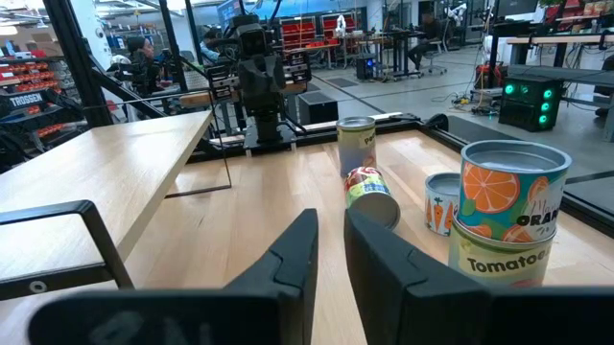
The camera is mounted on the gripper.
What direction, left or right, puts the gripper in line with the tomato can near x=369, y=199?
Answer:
Right
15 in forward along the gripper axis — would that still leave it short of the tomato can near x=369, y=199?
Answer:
No
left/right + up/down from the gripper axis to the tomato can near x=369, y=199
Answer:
Right by 2.5 in / down by 4.1 in
